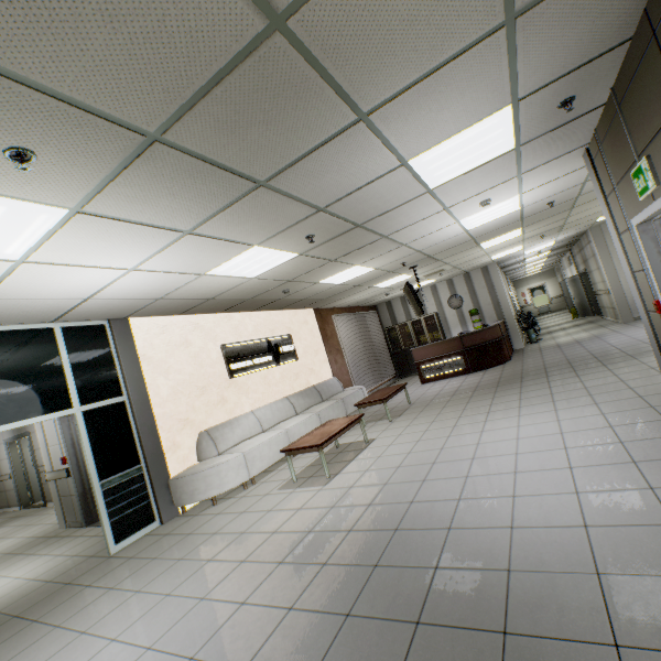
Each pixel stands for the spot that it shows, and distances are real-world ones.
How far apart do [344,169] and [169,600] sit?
4245 millimetres

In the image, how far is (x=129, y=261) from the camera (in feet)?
12.5

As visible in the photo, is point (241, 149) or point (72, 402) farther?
point (72, 402)

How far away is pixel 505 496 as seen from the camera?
3226mm

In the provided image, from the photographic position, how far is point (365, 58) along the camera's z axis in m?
2.05

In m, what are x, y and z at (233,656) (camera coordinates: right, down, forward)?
(-0.64, 2.15, 2.33)

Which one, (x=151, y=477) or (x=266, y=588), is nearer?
(x=266, y=588)

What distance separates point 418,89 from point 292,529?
4264 mm

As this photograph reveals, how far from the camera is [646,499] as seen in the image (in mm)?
2581

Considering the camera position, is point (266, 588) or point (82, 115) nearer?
point (82, 115)

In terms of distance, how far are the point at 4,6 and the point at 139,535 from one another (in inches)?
232

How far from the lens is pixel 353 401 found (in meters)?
9.51

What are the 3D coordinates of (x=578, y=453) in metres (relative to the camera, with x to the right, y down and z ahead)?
(2.58, 1.27, 3.60)

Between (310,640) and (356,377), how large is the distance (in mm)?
9528

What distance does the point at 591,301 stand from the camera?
15.8 m

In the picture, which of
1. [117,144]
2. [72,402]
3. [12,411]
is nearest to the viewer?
[117,144]

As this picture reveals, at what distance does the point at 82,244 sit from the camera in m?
3.17

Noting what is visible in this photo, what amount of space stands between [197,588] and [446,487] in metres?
2.62

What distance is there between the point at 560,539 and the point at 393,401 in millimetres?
7411

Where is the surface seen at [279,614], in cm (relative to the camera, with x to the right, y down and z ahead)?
(-37, 209, 260)

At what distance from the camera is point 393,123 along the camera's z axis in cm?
275

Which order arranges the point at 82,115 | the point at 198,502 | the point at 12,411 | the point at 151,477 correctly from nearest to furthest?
the point at 82,115 < the point at 12,411 < the point at 151,477 < the point at 198,502

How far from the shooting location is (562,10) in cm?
211
